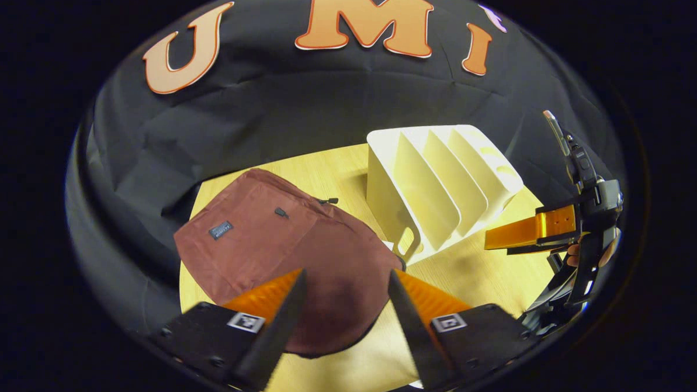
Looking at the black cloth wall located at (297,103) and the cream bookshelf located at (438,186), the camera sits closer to the cream bookshelf.
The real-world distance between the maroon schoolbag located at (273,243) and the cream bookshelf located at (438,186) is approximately 33.7 centimetres.
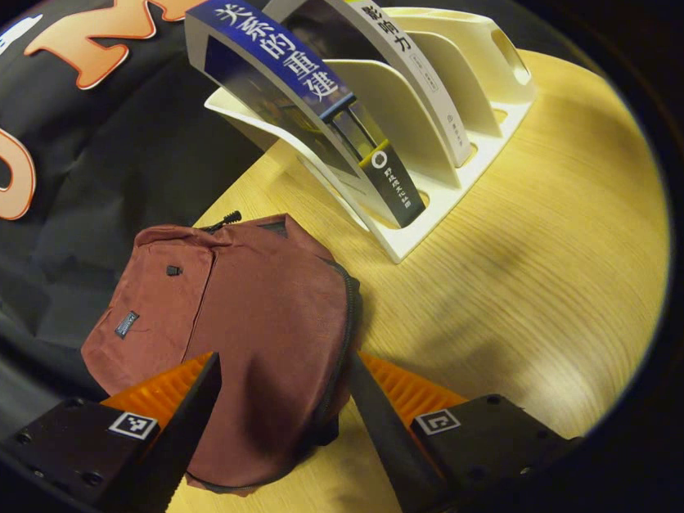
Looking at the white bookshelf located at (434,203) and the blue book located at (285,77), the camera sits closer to the blue book.
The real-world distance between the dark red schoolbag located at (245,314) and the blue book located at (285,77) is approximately 20.9 centimetres.
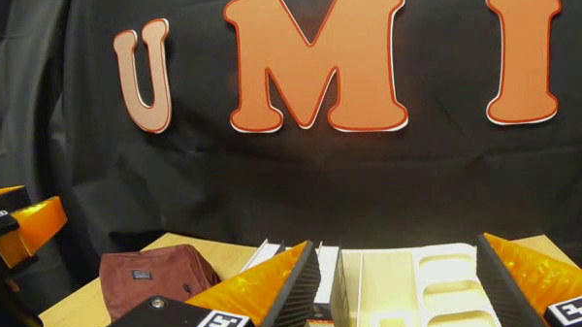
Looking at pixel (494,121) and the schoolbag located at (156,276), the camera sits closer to pixel (494,121).
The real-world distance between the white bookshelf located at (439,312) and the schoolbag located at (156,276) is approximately 55.2 centimetres.
